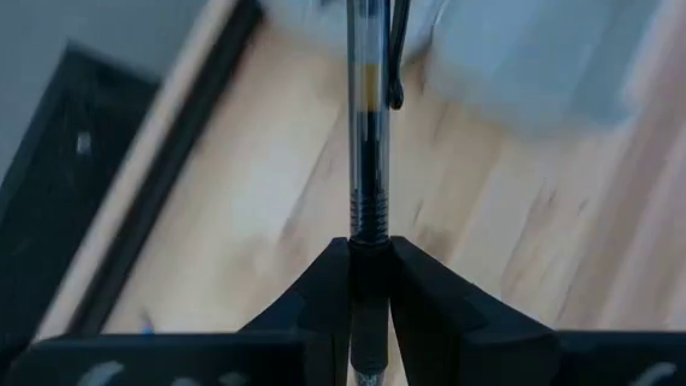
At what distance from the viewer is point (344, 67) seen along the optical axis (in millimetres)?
323

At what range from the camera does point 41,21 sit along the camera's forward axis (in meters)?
1.000

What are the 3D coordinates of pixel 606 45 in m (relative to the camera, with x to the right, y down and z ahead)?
(0.214, -0.120, 0.318)

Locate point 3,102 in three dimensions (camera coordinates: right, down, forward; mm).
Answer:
(-908, -241, 1000)

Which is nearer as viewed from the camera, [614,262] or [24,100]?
[614,262]

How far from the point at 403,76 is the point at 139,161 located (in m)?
0.223

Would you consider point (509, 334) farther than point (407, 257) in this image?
No

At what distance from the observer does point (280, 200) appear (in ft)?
1.033

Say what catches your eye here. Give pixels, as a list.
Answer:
- clear-barrelled pen (367,100)

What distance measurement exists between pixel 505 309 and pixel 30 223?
711mm

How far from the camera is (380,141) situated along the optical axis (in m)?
0.087

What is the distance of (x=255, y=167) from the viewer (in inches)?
12.43

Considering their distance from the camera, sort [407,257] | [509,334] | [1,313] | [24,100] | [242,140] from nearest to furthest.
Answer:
[509,334] < [407,257] < [242,140] < [1,313] < [24,100]

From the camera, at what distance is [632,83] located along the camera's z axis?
0.329 metres

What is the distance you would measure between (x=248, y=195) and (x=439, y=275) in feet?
0.831

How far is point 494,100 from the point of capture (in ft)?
1.060

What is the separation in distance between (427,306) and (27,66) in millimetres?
1309

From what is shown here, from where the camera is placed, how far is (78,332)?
0.953 feet
